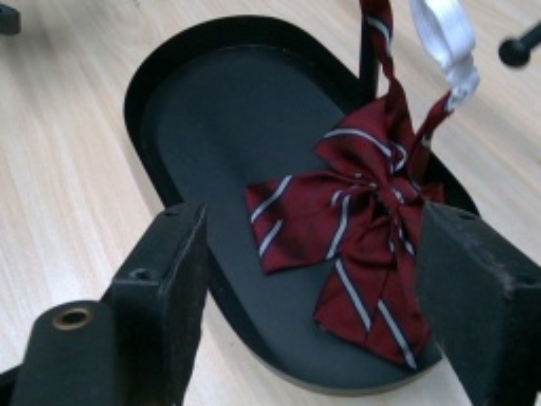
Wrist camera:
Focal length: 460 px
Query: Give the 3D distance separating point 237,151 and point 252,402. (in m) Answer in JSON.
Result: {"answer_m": 0.168}
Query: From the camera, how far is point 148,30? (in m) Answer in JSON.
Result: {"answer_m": 0.416}
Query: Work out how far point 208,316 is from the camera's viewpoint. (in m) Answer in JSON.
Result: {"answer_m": 0.273}
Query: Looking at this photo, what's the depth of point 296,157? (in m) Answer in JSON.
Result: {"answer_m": 0.322}
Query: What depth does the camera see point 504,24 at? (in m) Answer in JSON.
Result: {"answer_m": 0.370}
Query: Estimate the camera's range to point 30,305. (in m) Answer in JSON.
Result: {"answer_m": 0.290}
